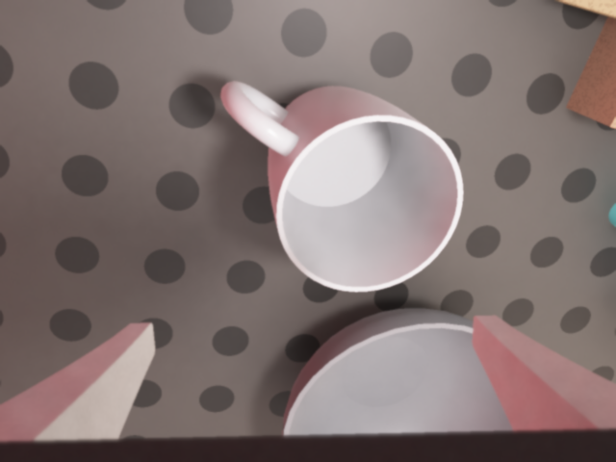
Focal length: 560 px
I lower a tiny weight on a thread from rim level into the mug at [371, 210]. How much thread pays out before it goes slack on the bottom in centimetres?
8

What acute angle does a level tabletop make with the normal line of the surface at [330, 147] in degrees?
90

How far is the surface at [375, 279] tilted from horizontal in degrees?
90

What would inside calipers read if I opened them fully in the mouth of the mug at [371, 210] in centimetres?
7

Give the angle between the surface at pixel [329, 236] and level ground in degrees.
85

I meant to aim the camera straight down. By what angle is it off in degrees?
28

